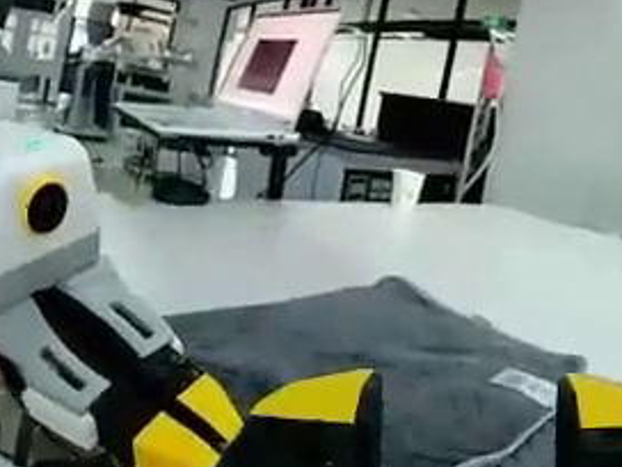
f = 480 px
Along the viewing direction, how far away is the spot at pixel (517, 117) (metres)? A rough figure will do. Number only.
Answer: 2.62
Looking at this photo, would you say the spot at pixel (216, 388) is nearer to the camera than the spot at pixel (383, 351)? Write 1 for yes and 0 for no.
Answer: 1
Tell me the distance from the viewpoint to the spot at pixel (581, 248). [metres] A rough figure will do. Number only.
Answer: 0.90
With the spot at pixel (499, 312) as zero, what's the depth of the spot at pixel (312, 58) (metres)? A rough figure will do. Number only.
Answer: 0.32
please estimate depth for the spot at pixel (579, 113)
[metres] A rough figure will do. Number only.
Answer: 2.34
